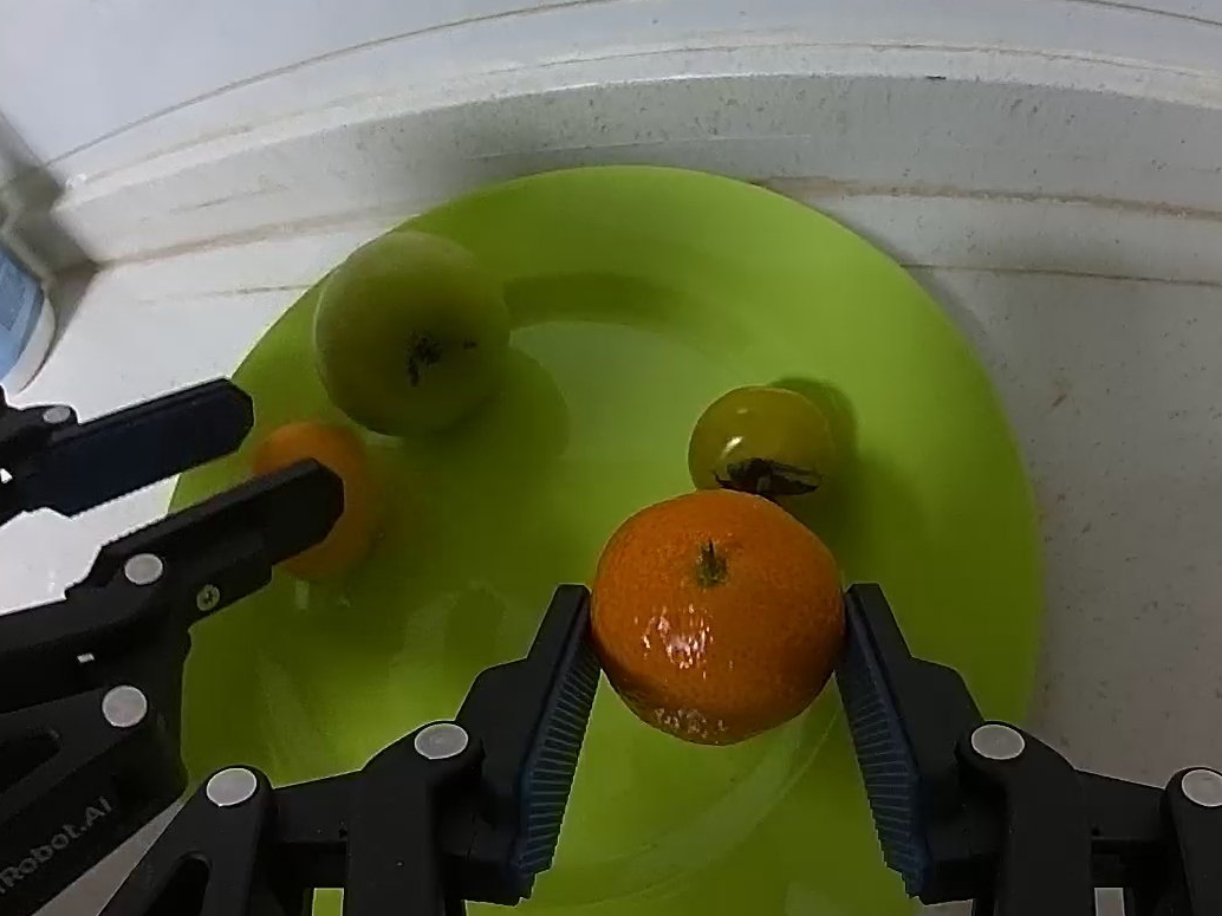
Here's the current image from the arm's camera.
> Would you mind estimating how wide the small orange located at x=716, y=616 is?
0.037 meters
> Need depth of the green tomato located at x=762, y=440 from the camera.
0.141 meters
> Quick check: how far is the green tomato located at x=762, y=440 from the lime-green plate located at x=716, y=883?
0.088 meters
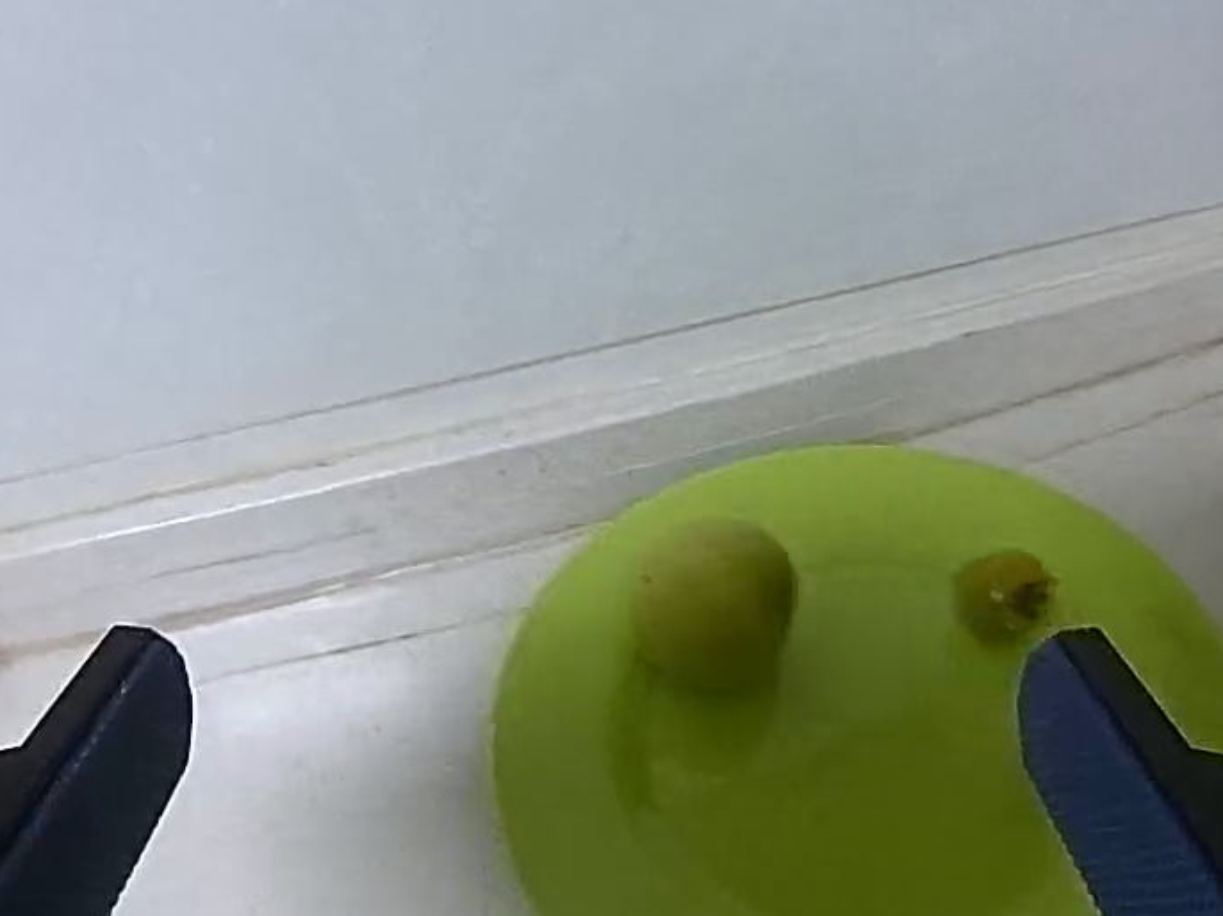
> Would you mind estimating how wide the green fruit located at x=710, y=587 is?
0.044 meters
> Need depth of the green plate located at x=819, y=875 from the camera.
0.264 meters
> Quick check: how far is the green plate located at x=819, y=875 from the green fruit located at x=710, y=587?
0.087 meters
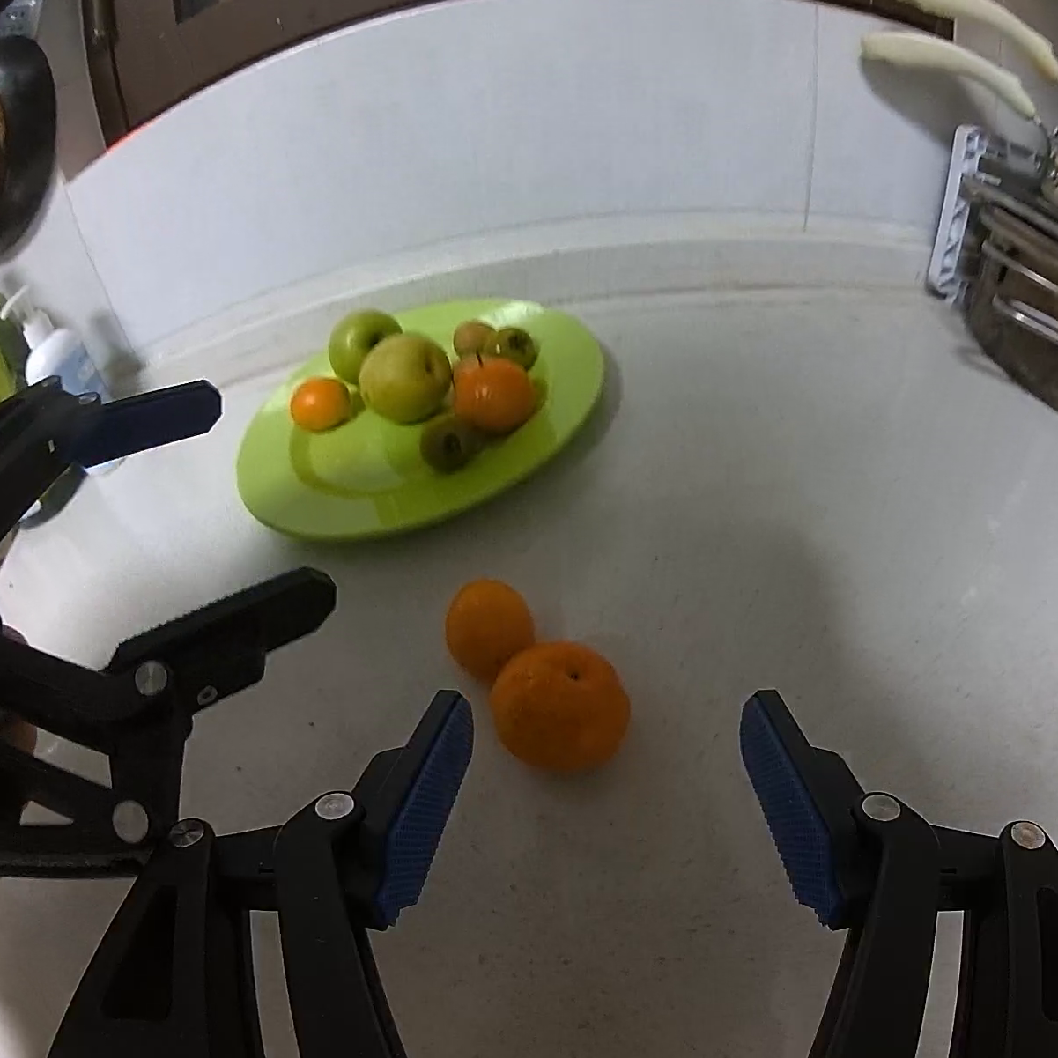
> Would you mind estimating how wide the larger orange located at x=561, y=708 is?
0.040 meters
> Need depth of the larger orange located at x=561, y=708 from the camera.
0.150 meters
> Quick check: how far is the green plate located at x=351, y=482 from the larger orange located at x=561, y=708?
0.184 meters
